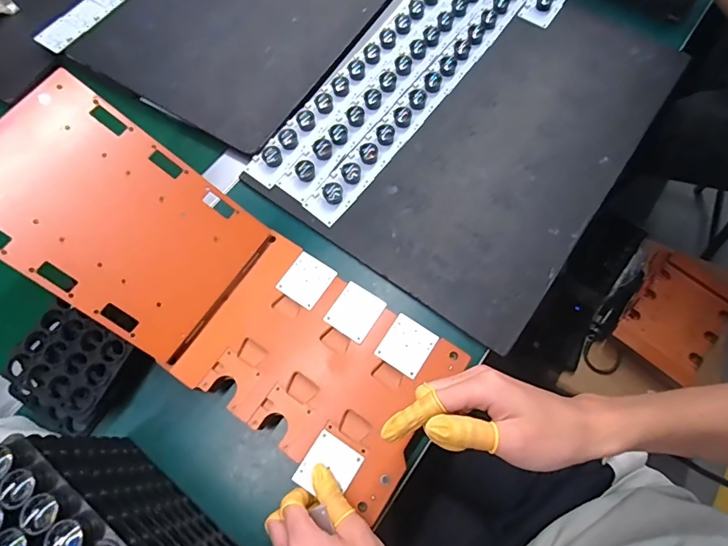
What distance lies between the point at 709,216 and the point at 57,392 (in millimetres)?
1392

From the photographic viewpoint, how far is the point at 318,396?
1.340ft

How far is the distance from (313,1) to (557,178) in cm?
41.7

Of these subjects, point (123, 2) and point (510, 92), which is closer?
point (510, 92)

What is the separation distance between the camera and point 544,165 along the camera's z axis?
51.7 cm

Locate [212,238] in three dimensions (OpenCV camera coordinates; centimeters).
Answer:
(-14.8, -3.4, 43.6)

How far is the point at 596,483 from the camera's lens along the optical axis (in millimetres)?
497

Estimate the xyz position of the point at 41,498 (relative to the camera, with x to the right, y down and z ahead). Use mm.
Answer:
(-201, 141, 285)

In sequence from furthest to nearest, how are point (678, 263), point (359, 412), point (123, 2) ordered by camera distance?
point (678, 263) > point (123, 2) > point (359, 412)

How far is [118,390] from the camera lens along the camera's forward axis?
0.457m

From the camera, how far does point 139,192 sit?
1.360ft

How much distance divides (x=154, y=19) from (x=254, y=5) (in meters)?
0.136

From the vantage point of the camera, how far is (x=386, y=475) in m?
0.382

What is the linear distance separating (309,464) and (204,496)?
111mm

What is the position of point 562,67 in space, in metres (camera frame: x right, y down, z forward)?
(0.256, -0.264, 0.553)

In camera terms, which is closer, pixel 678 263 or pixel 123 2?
pixel 123 2

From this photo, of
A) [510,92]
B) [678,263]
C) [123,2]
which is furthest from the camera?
[678,263]

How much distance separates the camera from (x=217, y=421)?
0.440 m

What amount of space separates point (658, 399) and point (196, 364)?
1.321 feet

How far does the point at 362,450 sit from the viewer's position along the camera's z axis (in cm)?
39.1

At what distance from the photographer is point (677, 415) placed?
0.332m

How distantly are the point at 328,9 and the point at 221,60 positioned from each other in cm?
16.4

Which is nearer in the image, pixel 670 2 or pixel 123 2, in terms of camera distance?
pixel 670 2
